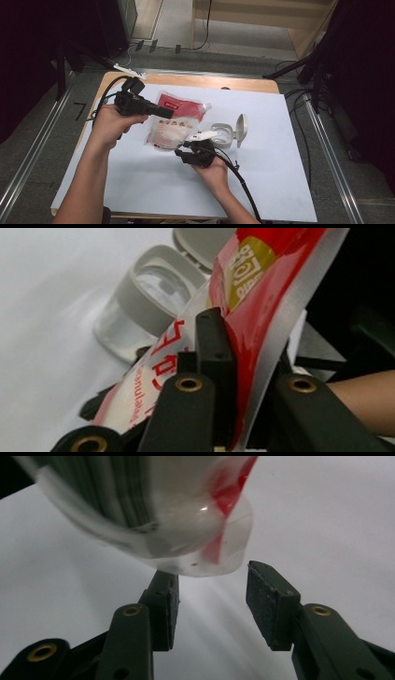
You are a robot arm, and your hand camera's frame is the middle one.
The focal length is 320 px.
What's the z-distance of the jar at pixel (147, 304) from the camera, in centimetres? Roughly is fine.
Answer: approx. 26cm
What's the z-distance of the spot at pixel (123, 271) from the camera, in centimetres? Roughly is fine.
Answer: approx. 40cm
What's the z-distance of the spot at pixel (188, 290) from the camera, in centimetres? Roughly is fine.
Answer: approx. 32cm
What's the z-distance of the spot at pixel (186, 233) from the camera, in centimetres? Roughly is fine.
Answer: approx. 31cm
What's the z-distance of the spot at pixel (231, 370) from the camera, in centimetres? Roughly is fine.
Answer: approx. 9cm
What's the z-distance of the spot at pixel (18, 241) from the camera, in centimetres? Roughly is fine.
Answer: approx. 33cm
